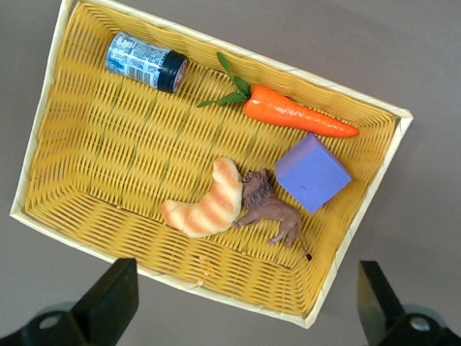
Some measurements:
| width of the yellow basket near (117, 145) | 38.5 cm |
